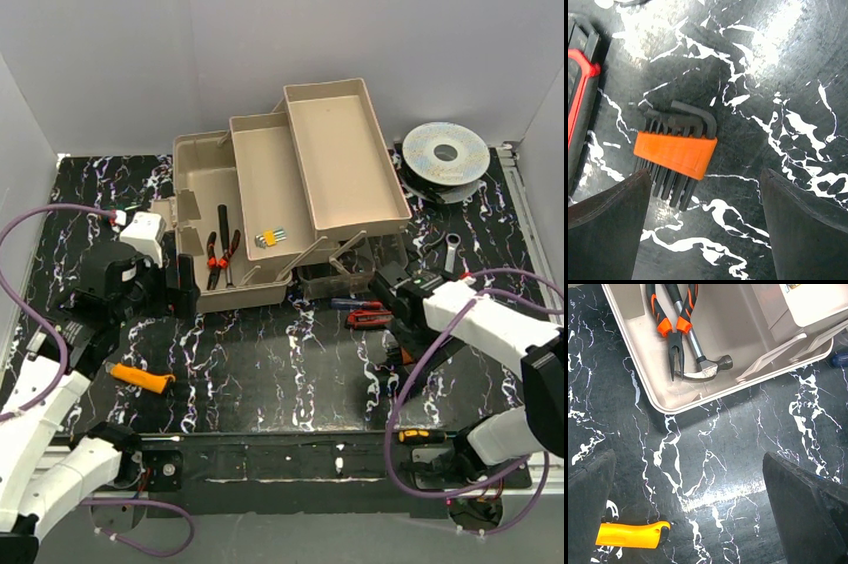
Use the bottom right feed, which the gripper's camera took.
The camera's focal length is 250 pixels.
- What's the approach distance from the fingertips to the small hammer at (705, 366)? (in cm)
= 20
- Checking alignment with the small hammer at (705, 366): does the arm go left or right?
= right
